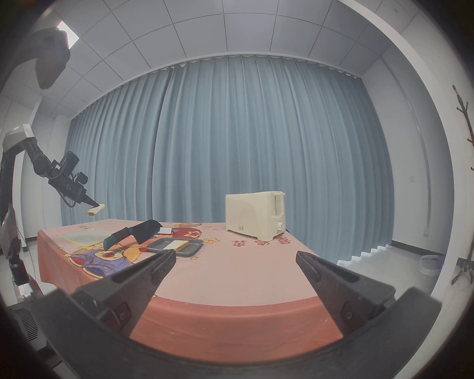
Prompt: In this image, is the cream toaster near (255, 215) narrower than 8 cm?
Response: No

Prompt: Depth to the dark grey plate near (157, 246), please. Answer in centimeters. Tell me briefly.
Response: The depth of the dark grey plate near (157, 246) is 33.3 cm.

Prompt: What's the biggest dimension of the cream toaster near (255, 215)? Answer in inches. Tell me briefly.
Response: End to end, the cream toaster near (255, 215) spans about 9.3 in.

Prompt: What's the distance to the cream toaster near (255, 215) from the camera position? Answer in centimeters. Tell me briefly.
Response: The distance between the lens and the cream toaster near (255, 215) is 41.7 cm.

